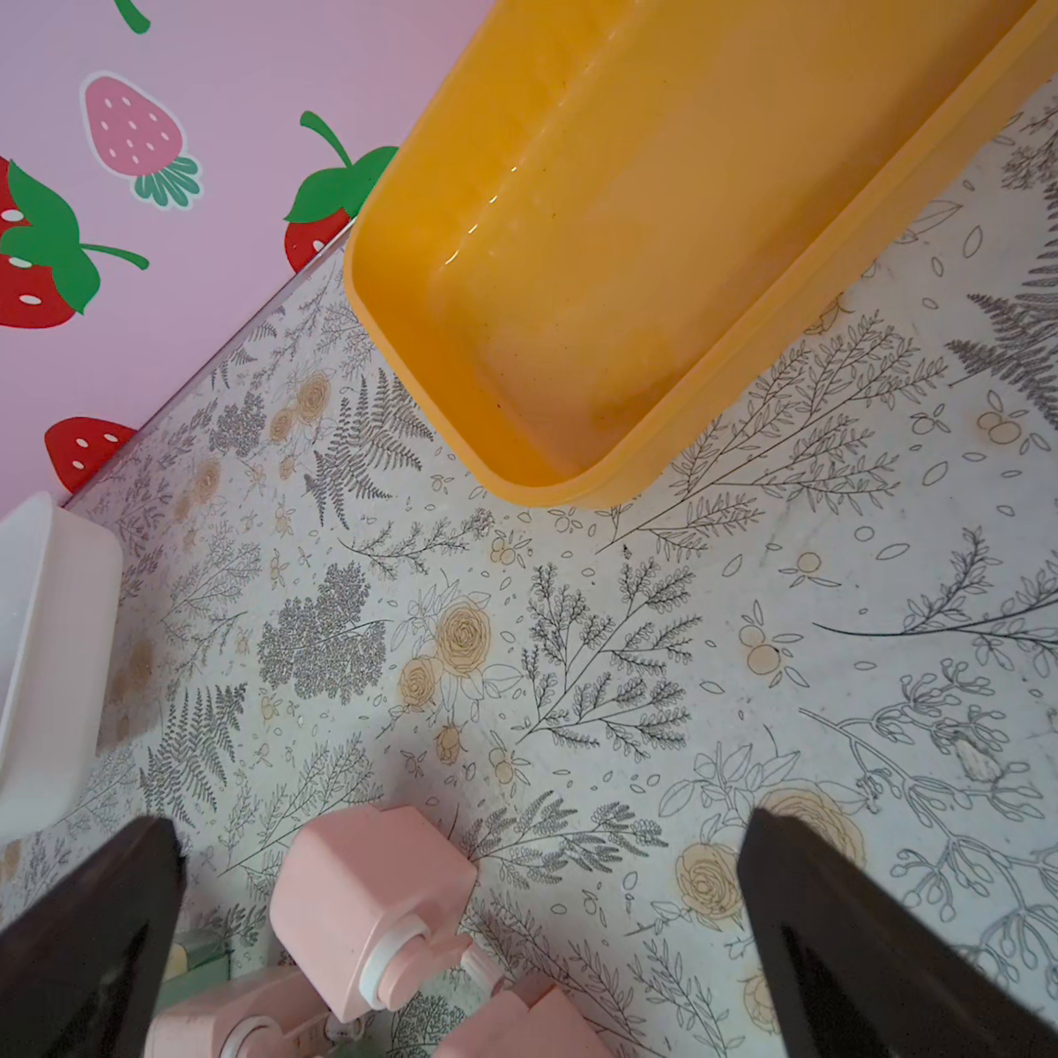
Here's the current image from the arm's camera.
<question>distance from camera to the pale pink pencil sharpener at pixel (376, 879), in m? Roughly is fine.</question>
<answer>About 0.27 meters</answer>
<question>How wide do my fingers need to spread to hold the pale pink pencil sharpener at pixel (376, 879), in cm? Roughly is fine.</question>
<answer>About 10 centimeters</answer>
